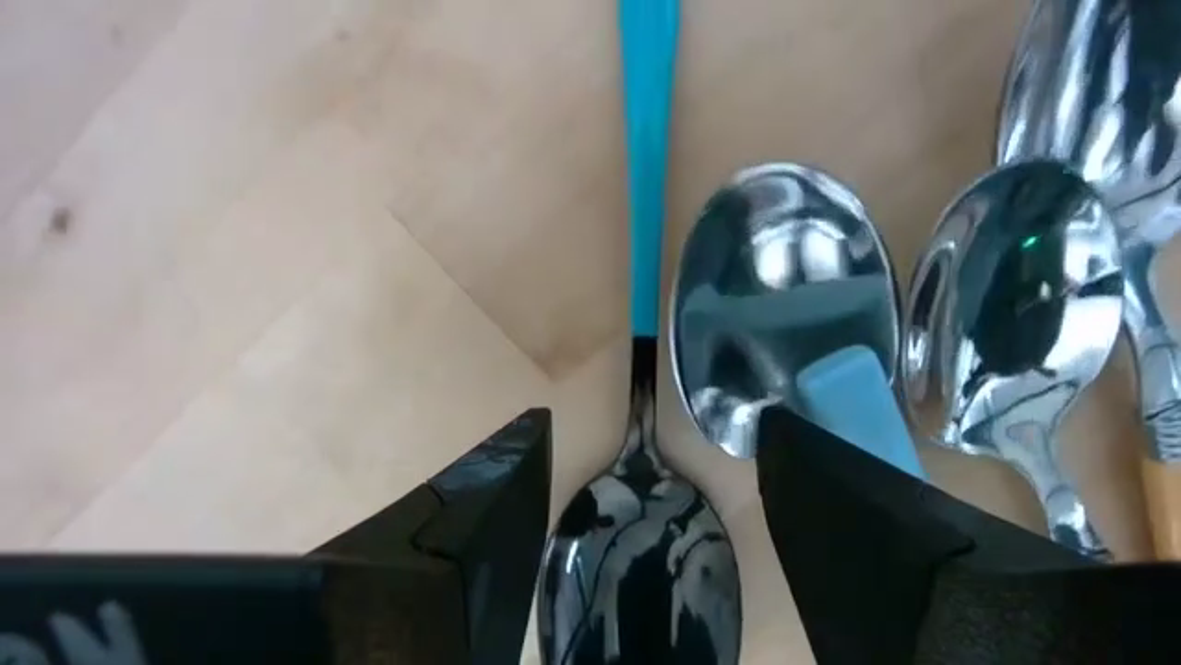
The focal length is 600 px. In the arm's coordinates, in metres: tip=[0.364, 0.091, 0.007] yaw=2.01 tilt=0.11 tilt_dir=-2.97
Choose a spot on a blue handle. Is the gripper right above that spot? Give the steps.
Blue handle: at (654, 58)
Going straight down, the gripper lands at: (645, 425)
Error right in the image ≈ 0.000 m
Error up in the image ≈ 0.066 m
Image right, in the arm's axes = (cos(yaw), sin(yaw)) = (cos(2.01), sin(2.01)) = (-0.425, 0.905)
Image up, in the arm's axes = (-sin(yaw), cos(yaw)) = (-0.905, -0.425)
Move = error right * image right + error up * image up = 0.000 * (-0.425, 0.905) + 0.066 * (-0.905, -0.425) = (-0.060, -0.028) m
Goal = tip + move = (0.364, 0.091) + (-0.060, -0.028) = (0.304, 0.063) m
Distance to move = sqrt((-0.060)^2 + (-0.028)^2) = 0.066 m
Lined up (within 0.02 m)? 0.066 >= 0.02, so no
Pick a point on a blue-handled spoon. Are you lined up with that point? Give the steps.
Blue-handled spoon: at (604, 621)
Going straight down, the gripper lands at: (645, 425)
Error right in the image ≈ -0.009 m
Error up in the image ≈ -0.035 m
Image right, in the arm's axes = (cos(yaw), sin(yaw)) = (cos(2.01), sin(2.01)) = (-0.425, 0.905)
Image up, in the arm's axes = (-sin(yaw), cos(yaw)) = (-0.905, -0.425)
Move = error right * image right + error up * image up = -0.009 * (-0.425, 0.905) + (-0.035) * (-0.905, -0.425) = (0.036, 0.007) m
Goal = tip + move = (0.364, 0.091) + (0.036, 0.007) = (0.400, 0.098) m
Distance to move = sqrt(0.036^2 + 0.007^2) = 0.037 m
Lined up (within 0.02 m)? 0.037 >= 0.02, so no
